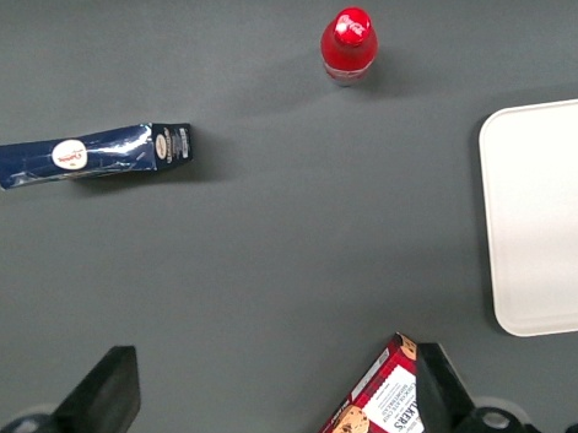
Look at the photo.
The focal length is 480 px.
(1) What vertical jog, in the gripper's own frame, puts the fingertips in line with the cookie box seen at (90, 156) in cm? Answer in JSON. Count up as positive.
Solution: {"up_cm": 4.1}
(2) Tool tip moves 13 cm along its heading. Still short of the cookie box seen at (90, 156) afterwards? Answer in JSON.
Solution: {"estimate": true}
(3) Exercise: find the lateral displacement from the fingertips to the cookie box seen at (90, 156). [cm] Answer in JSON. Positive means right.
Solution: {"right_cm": -18.1}
